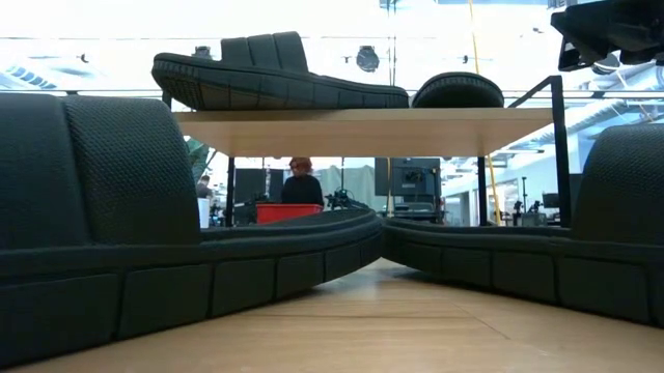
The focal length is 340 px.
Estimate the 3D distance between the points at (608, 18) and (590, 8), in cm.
1.7
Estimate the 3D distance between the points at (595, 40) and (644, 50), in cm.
4.6
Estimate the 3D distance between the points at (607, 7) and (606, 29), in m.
0.019
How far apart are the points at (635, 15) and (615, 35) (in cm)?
2.5
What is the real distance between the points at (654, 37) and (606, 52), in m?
0.050
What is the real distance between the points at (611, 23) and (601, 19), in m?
0.009
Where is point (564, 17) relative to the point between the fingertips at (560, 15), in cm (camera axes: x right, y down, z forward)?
-0.1, 0.5, -0.7
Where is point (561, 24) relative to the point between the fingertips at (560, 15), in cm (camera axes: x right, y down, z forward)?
0.7, 0.5, 0.8
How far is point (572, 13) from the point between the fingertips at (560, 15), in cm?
1.2
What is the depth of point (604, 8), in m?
0.304
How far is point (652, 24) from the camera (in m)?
0.296
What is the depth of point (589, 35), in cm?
33.6
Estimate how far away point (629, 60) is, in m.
0.351
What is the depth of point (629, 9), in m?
0.304
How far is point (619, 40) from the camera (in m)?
0.310
